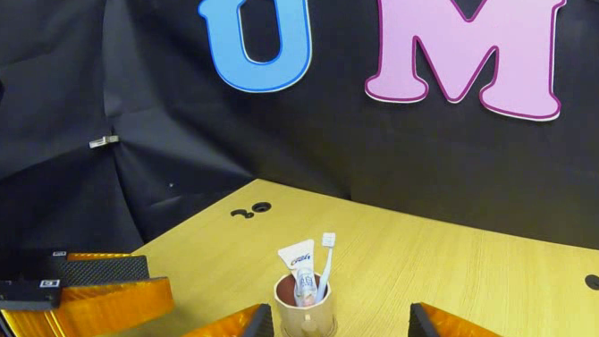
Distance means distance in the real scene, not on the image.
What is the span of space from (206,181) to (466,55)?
2.806ft

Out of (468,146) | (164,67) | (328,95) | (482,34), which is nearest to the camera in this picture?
(482,34)

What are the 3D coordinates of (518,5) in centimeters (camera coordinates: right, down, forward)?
(33.1, -31.0, 28.5)

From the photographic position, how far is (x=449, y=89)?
43.4cm

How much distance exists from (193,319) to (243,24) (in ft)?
2.209

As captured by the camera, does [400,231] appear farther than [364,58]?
Yes

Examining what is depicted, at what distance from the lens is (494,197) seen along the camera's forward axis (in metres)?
0.494

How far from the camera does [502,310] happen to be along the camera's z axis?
331 millimetres

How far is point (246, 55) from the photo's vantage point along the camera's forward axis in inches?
23.72

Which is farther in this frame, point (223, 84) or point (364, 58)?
point (223, 84)

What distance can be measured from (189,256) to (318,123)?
1.486ft

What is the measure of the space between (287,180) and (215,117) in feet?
0.980

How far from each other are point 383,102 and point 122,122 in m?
0.837

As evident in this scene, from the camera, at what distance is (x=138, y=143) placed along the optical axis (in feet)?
2.871

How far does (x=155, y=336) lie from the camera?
366mm

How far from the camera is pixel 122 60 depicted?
0.732 meters

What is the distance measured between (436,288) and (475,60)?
1.491 ft

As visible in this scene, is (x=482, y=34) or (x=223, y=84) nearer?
(x=482, y=34)

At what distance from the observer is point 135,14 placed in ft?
2.173

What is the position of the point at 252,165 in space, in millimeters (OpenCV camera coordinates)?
(-146, -10, 878)

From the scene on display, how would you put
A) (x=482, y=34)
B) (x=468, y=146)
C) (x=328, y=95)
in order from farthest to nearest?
(x=328, y=95) → (x=468, y=146) → (x=482, y=34)

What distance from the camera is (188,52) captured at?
659 mm

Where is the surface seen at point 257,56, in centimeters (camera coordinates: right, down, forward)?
(-9.9, -28.2, 59.3)
